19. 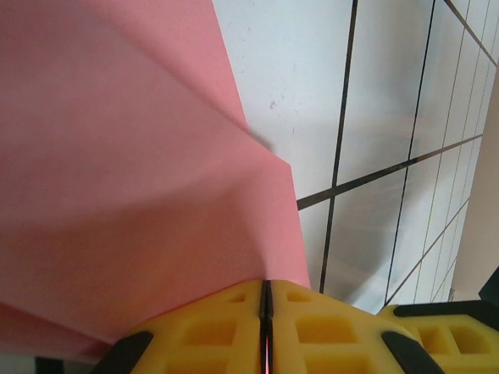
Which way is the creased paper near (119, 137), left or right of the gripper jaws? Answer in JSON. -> {"estimate": "left"}
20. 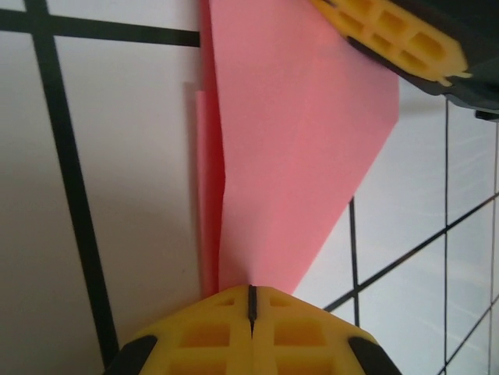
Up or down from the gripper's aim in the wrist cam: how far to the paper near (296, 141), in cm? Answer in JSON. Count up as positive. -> {"up_cm": 4.0}
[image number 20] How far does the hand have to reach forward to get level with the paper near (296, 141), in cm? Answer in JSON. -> {"estimate_cm": 3.4}
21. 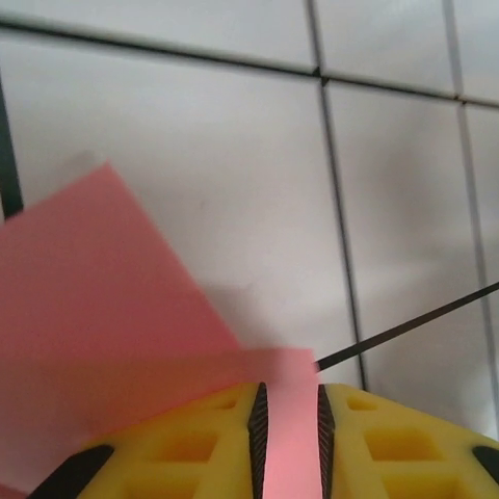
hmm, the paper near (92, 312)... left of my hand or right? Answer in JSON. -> {"estimate": "left"}
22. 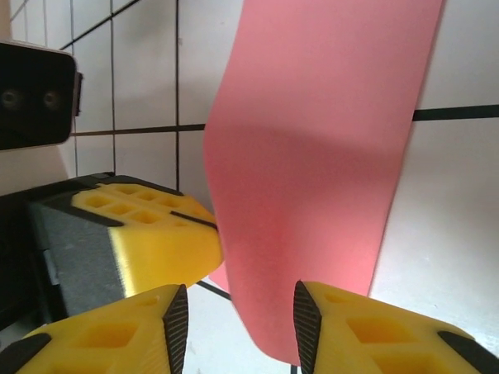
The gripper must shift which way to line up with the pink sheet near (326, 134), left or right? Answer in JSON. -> {"estimate": "right"}
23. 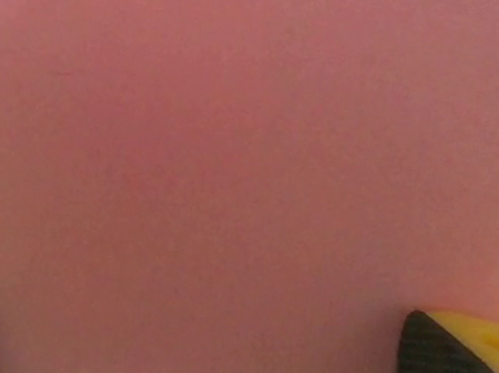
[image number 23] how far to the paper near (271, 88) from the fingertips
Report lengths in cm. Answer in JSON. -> {"estimate_cm": 4.2}
